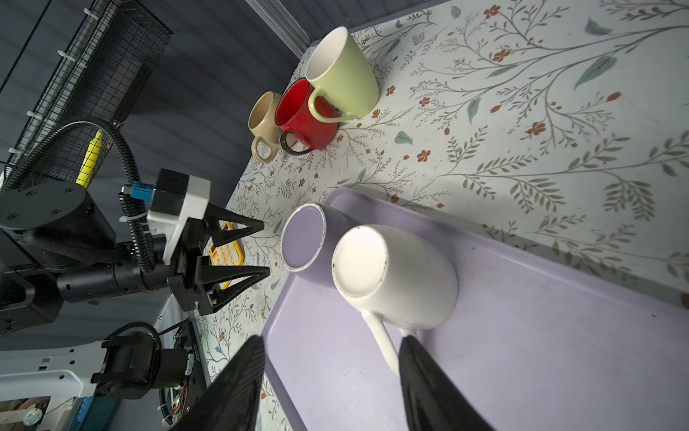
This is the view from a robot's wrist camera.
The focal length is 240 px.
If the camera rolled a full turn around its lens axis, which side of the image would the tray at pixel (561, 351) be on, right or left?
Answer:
Right
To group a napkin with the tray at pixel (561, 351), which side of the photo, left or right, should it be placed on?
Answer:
Right
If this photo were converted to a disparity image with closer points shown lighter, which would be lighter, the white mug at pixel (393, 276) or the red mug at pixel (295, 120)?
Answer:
The white mug
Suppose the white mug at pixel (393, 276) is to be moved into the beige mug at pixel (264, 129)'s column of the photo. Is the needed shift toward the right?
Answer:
No
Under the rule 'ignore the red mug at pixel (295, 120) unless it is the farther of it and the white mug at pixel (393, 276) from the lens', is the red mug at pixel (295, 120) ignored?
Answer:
No
